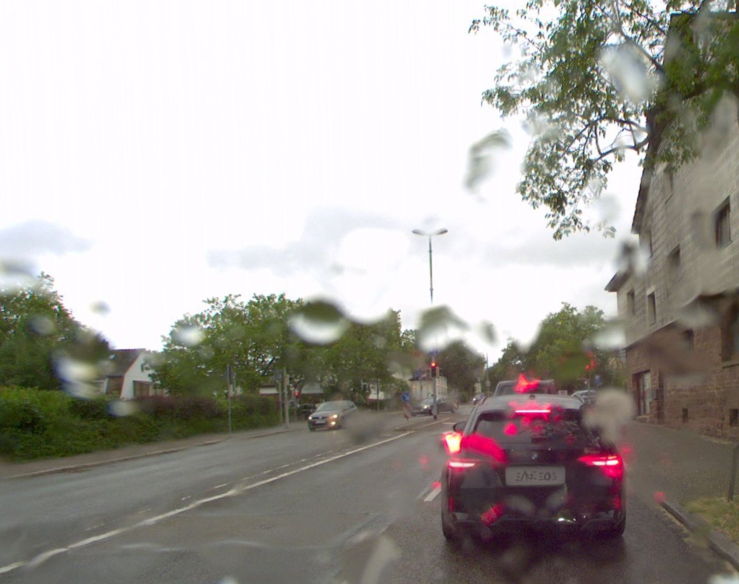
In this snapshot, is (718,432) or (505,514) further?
(718,432)

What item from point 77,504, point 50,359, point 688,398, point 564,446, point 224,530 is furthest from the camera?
point 50,359

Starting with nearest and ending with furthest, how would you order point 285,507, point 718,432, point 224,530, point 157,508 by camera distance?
point 224,530 → point 285,507 → point 157,508 → point 718,432

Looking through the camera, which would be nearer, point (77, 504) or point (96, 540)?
point (96, 540)

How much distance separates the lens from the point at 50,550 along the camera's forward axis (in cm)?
663

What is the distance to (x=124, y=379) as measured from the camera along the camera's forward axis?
2809 inches

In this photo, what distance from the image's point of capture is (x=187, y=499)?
933cm

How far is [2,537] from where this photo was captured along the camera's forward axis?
782cm

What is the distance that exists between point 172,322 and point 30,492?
160 feet

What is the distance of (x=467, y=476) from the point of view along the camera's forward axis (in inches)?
204

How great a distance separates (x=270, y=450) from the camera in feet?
59.8

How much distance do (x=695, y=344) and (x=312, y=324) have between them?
160ft

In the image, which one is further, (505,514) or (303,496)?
(303,496)

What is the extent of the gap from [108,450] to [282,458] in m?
9.87

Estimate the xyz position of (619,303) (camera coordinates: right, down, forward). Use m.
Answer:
(11.42, 0.33, 25.44)

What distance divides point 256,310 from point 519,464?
190ft

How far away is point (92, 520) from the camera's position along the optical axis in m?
8.26

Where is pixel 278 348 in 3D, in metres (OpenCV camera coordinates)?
(-7.54, 5.31, 57.28)

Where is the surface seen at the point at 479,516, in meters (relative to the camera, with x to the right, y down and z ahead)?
(0.98, 1.99, 5.02)

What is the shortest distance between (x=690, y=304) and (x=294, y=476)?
11348 mm

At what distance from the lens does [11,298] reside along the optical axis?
60.4 meters

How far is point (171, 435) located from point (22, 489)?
13.6m

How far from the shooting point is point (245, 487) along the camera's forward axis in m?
10.3
